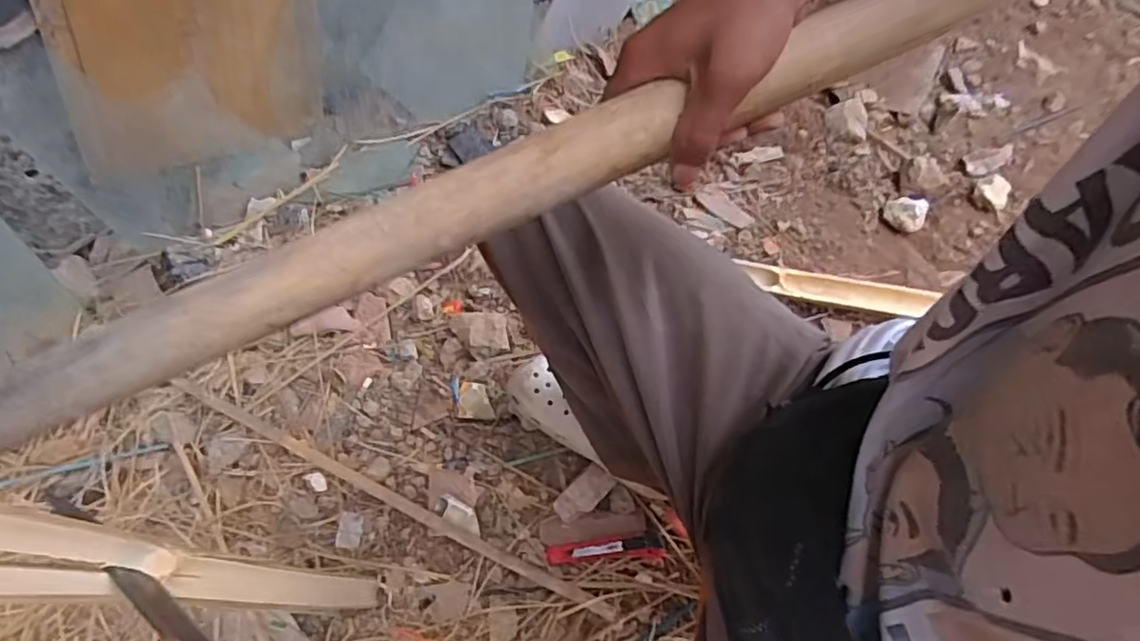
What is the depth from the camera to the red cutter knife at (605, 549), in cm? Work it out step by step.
Edges: (545, 552), (665, 546)
Actual span across the view ≈ 15.0 cm
Span in the image = √((665 − 545)² + (552 − 546)²) = 120 px
Focal length ≈ 630 px
Depth = focal length × actual span / span in the image = 630 × 15.0 / 120 = 78.8 cm
